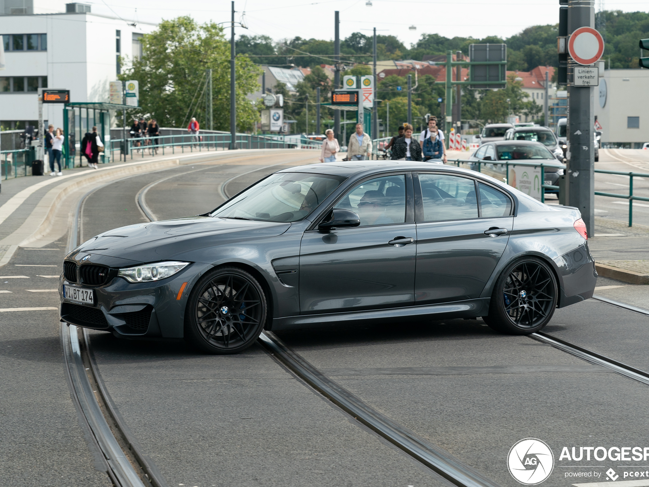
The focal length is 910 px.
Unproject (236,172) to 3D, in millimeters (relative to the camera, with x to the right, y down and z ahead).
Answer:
(-3417, -2756, 35278)

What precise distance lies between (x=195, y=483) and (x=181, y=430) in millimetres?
836

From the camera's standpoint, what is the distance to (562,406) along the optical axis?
5.47 metres

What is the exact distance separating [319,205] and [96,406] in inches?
100

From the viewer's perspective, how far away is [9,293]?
31.7ft

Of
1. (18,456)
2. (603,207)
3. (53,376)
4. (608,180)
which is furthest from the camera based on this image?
(608,180)

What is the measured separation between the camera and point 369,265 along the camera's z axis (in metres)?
7.09

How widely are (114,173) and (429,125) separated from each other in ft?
61.2

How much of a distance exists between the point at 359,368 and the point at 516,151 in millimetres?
17673

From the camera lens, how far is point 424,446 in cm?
467

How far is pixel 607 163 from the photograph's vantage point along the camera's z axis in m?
40.1

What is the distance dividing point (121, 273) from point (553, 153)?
22068 millimetres

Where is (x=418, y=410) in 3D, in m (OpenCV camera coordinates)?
(0.56, 0.99, 5.38)

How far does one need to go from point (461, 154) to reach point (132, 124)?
17.3 meters

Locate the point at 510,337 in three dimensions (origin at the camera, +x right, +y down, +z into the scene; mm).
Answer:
(1579, 802, 7720)

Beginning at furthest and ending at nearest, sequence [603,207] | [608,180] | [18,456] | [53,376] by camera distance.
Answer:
1. [608,180]
2. [603,207]
3. [53,376]
4. [18,456]

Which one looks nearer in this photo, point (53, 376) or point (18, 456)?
point (18, 456)

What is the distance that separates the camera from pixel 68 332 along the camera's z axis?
24.9 feet

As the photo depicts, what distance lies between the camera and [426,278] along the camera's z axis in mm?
7341

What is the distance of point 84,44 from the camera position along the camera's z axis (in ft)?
253

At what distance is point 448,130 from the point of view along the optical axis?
5408cm

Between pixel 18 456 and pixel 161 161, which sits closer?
pixel 18 456

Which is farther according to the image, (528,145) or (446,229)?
(528,145)
